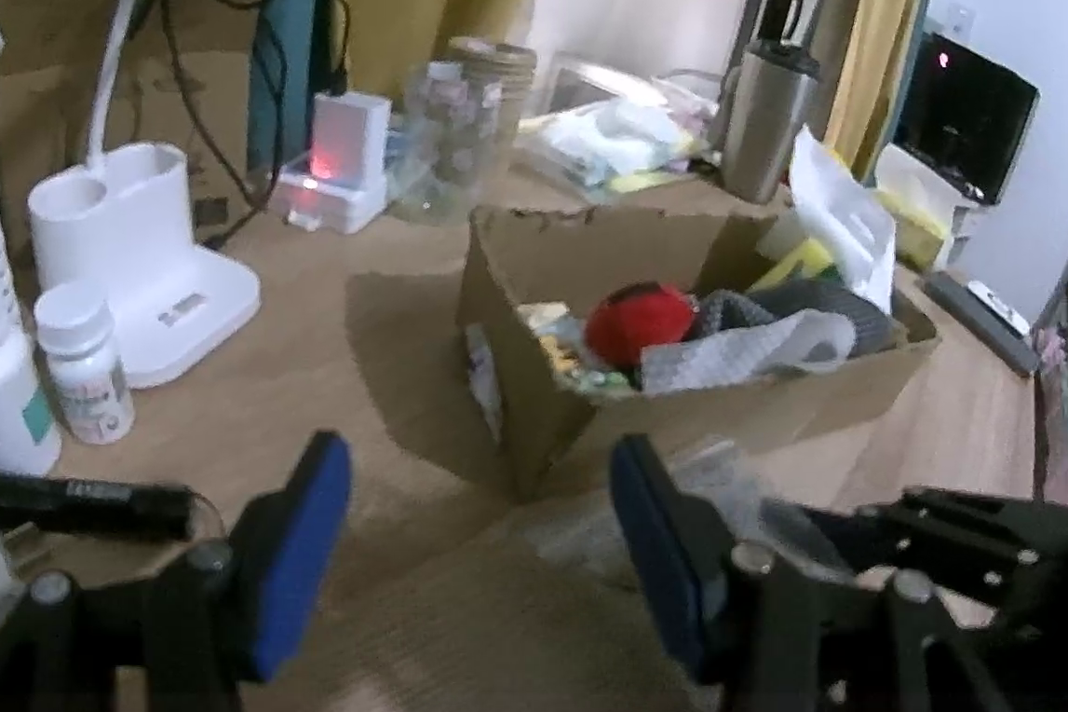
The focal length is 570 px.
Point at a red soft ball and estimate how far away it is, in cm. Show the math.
Pixel: (642, 322)
Endpoints: (592, 353), (685, 292)
Apparent span = √((685 - 592)² + (353 - 292)²) = 111 px
Real span ≈ 4.9 cm
Depth = focal length × real span / apparent span = 570 × 4.9 / 111 = 25.2 cm
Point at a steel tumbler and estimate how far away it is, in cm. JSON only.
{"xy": [763, 130], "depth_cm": 50.6}
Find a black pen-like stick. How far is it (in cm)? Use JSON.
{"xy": [86, 504], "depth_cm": 15.0}
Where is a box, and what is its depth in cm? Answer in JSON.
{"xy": [667, 419], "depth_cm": 19.3}
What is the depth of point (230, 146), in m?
0.307
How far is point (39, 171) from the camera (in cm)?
24.5
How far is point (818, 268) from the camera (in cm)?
26.1
